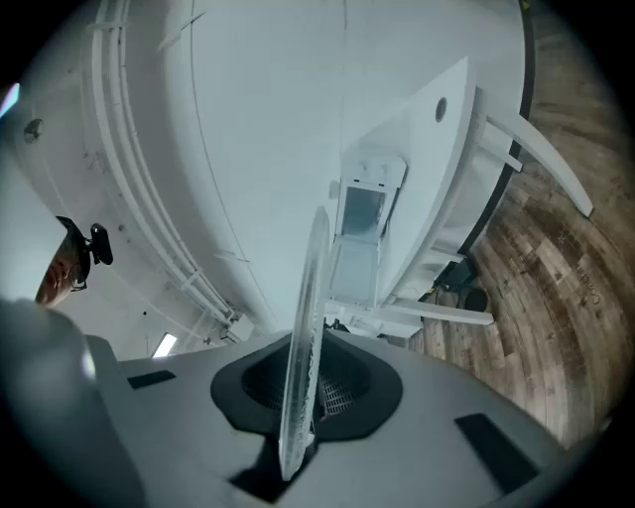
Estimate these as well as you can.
estimated depth of the spot at pixel (233, 171) (metres): 1.021
depth of the spot at pixel (351, 306) (metres): 0.610
nearer to lens (the spot at pixel (415, 267) / the spot at pixel (204, 198)): spot at pixel (415, 267)
further back: the spot at pixel (407, 253) or the spot at pixel (190, 169): spot at pixel (190, 169)
the spot at pixel (413, 265) range from camera (metres): 0.442
distance from the spot at pixel (415, 267) to the spot at pixel (413, 265) (metres): 0.015
